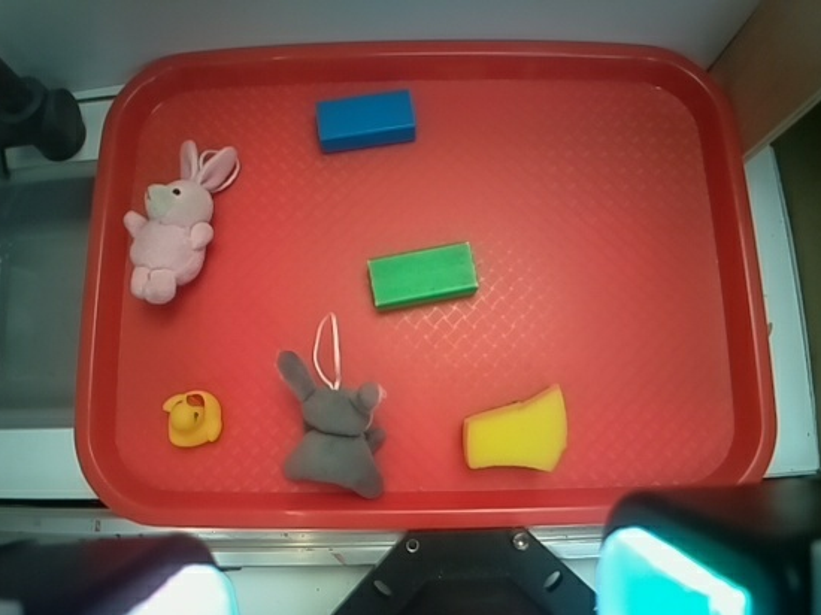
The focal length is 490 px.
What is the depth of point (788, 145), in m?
0.298
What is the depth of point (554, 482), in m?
0.280
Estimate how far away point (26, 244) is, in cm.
30.0
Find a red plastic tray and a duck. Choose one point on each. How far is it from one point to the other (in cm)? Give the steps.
Red plastic tray: pixel (684, 226), depth ≈ 29.8 cm
Duck: pixel (193, 420), depth ≈ 27.2 cm
Gap across the image ≈ 31.3 cm
Depth gap = 29.8 - 27.2 = 2.6 cm
Total distance = sqrt(gap across the image^2 + depth gap^2) = sqrt(31.3^2 + 2.6^2) = 31.4 cm
